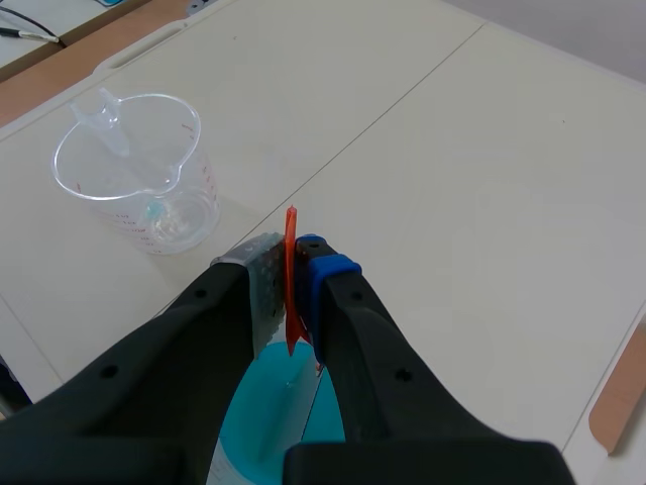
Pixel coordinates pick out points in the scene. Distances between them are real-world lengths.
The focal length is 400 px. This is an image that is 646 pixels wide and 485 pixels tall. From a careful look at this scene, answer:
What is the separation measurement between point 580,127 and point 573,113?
0.059 ft

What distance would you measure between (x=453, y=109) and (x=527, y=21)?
0.282m

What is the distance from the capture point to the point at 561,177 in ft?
1.104

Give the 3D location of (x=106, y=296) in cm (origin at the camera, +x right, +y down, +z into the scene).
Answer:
(-16.7, 4.2, 29.5)

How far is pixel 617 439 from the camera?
0.819 feet

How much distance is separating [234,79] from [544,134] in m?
0.309

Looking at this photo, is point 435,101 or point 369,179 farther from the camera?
point 435,101

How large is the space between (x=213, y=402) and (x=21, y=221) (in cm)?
34.0

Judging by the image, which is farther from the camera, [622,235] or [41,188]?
[41,188]

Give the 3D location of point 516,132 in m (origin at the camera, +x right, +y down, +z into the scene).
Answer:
(0.173, -0.100, 0.362)

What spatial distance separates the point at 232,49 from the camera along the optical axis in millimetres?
433

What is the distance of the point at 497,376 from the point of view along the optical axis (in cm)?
26.2

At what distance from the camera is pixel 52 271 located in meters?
0.306

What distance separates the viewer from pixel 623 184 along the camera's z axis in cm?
33.1

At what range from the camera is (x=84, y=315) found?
28.8 centimetres

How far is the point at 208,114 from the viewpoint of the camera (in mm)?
386
